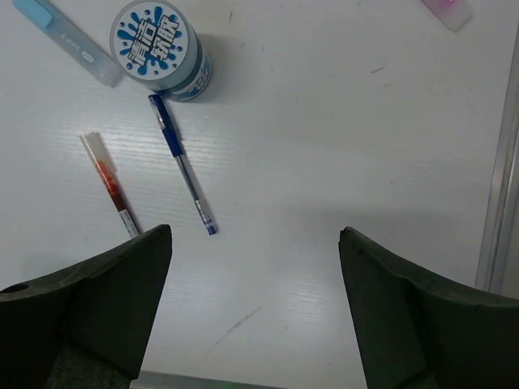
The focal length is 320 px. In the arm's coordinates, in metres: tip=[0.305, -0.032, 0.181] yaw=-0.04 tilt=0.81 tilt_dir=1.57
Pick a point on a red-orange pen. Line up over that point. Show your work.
Red-orange pen: pixel (92, 142)
Going straight down, the gripper lands at: (270, 202)
Error right in the image ≈ -0.178 m
Error up in the image ≈ 0.059 m
Image right, in the arm's axes = (cos(yaw), sin(yaw)) = (cos(-0.04), sin(-0.04)) = (0.999, -0.040)
Image up, in the arm's axes = (-sin(yaw), cos(yaw)) = (0.040, 0.999)
Move = error right × image right + error up × image up = -0.178 × (0.999, -0.040) + 0.059 × (0.040, 0.999) = (-0.175, 0.066) m
New position = tip + move = (0.305, -0.032) + (-0.175, 0.066) = (0.130, 0.034) m
Distance to move = √((-0.175)² + 0.066²) = 0.187 m
Lined up to begin with (within 0.02 m)? 0.187 ≥ 0.02, so no
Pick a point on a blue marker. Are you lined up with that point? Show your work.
Blue marker: pixel (157, 104)
Going straight down, the gripper lands at: (270, 202)
Error right in the image ≈ -0.107 m
Error up in the image ≈ 0.093 m
Image right, in the arm's axes = (cos(yaw), sin(yaw)) = (cos(-0.04), sin(-0.04)) = (0.999, -0.040)
Image up, in the arm's axes = (-sin(yaw), cos(yaw)) = (0.040, 0.999)
Move = error right × image right + error up × image up = -0.107 × (0.999, -0.040) + 0.093 × (0.040, 0.999) = (-0.103, 0.097) m
New position = tip + move = (0.305, -0.032) + (-0.103, 0.097) = (0.202, 0.065) m
Distance to move = √((-0.103)² + 0.097²) = 0.141 m
Lined up (within 0.02 m)? 0.141 ≥ 0.02, so no
